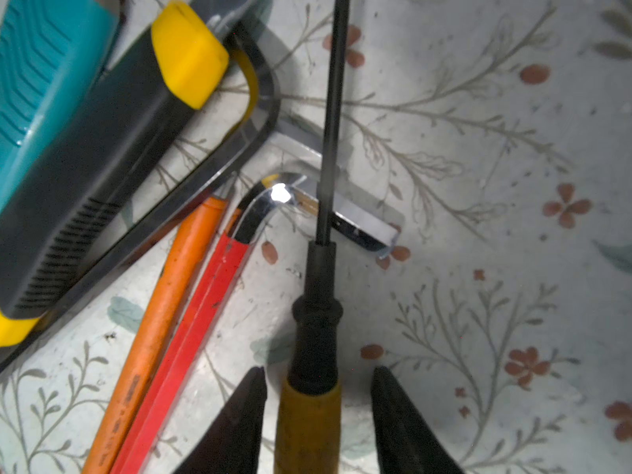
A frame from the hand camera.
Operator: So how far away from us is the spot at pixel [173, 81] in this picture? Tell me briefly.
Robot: Close to 0.077 m.
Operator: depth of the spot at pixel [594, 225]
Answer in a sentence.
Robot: Its depth is about 0.080 m.
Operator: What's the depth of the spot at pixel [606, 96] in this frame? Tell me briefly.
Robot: Depth: 0.075 m.
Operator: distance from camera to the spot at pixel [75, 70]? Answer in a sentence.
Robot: Its depth is about 0.092 m.
